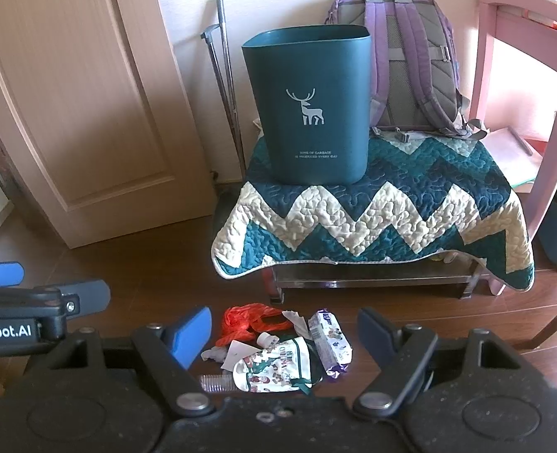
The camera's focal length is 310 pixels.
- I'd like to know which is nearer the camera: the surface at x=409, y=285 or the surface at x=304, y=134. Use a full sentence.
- Comparing how far the surface at x=409, y=285 and the surface at x=304, y=134 are from the camera, the nearer is the surface at x=304, y=134.
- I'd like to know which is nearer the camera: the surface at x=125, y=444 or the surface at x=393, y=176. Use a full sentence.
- Comparing how far the surface at x=125, y=444 and the surface at x=393, y=176 are from the camera, the nearer is the surface at x=125, y=444.
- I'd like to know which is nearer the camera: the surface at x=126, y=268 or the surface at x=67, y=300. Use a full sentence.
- Comparing how far the surface at x=126, y=268 and the surface at x=67, y=300 are from the camera, the nearer is the surface at x=67, y=300.
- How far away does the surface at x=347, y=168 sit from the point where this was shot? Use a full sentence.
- The surface at x=347, y=168 lies at roughly 574 mm from the camera.
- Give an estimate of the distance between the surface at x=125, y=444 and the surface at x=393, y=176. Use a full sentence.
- The distance separating the surface at x=125, y=444 and the surface at x=393, y=176 is roughly 643 mm.
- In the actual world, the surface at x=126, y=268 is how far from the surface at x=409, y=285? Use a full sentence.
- The direct distance between the surface at x=126, y=268 and the surface at x=409, y=285 works out to 982 mm.
